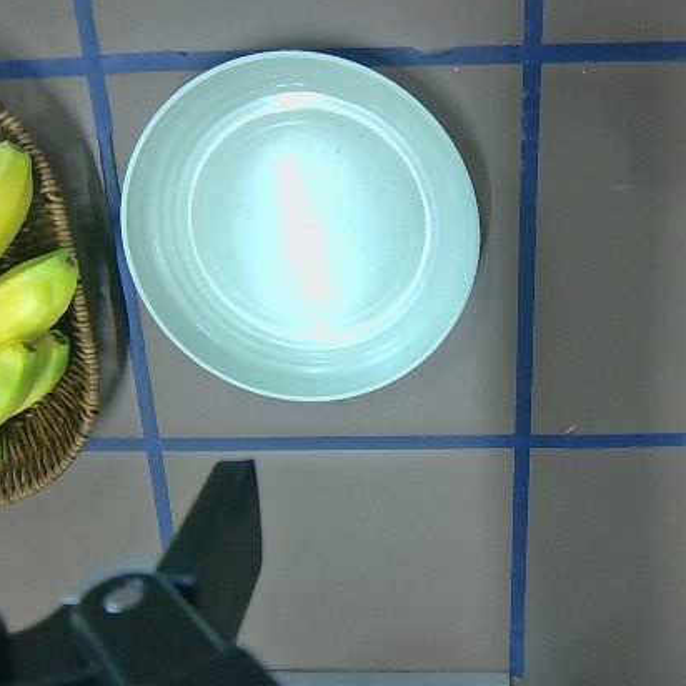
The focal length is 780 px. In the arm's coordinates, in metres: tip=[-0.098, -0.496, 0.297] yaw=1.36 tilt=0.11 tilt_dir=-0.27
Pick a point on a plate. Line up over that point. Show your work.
Plate: pixel (298, 212)
Where the gripper would land: (471, 195)
Error right in the picture ~ -0.097 m
Error up in the picture ~ -0.011 m
Picture right, in the arm's axes = (cos(yaw), sin(yaw)) = (cos(1.36), sin(1.36)) = (0.209, 0.978)
Picture up, in the arm's axes = (-sin(yaw), cos(yaw)) = (-0.978, 0.209)
Move = error right * picture right + error up * picture up = -0.097 * (0.209, 0.978) + (-0.011) * (-0.978, 0.209) = (-0.010, -0.097) m
New position = tip + move = (-0.098, -0.496) + (-0.010, -0.097) = (-0.108, -0.593) m
Distance to move = sqrt((-0.010)**2 + (-0.097)**2) = 0.098 m
Lined up before moving (within 0.02 m)? 0.098 >= 0.02, so no
